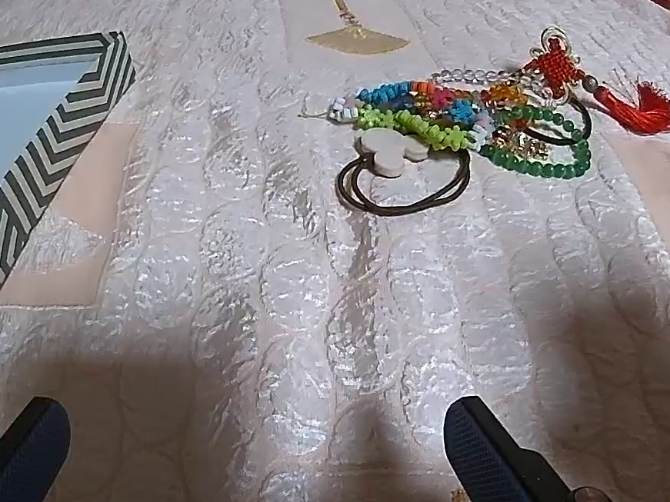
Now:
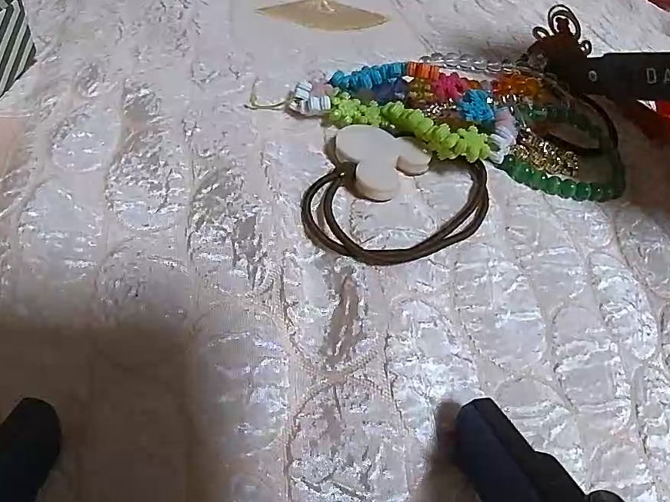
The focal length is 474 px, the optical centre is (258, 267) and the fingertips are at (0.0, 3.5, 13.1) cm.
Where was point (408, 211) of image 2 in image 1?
[411, 184]
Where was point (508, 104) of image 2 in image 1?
[490, 108]
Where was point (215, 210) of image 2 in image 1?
[281, 187]
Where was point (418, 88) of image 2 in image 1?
[421, 100]
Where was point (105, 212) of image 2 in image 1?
[205, 189]
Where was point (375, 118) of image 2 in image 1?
[390, 122]
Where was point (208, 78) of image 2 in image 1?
[272, 94]
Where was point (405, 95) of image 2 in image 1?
[412, 105]
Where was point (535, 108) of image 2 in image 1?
[513, 109]
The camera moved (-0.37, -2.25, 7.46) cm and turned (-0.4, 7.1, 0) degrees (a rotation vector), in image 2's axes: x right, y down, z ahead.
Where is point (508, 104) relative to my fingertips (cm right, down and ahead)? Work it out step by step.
In image 1: (490, 108)
Lens distortion: significant, but it mostly cancels in the depth
With the camera's turn undone = (490, 108) rotated by (0.4, -7.1, 0) degrees = (421, 112)
Shift in x = 421 - 508 = -87 px
Pixels from centre = 421 - 258 = 163 px
Depth = (focal length * move right - pixels from centre * move ahead) / shift = (474 * (-0.37) - 163 * 7.46) / (-87) = (-175.38 - 1215.98) / (-87) = -1391.36 / (-87) = 16.0 cm
Right of the camera ≈ 9.8 cm
Down from the camera ≈ -6.5 cm
From the fingertips = (right, down, depth) - fingertips = (9.8, -6.5, 16.0) - (0.0, 3.5, 13.1) = (9.8, -10.0, 2.9) cm
Between the fingers? no
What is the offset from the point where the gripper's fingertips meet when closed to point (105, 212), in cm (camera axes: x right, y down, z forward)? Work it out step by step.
In image 1: (205, 189)
Lens distortion: too large to triangulate
Depth by eye ≈ 15.0 cm
Right of the camera ≈ -5.1 cm
Down from the camera ≈ -1.8 cm
From the fingertips = (right, down, depth) - fingertips = (-5.1, -1.8, 15.0) - (0.0, 3.5, 13.1) = (-5.1, -5.3, 1.9) cm
Between the fingers? no
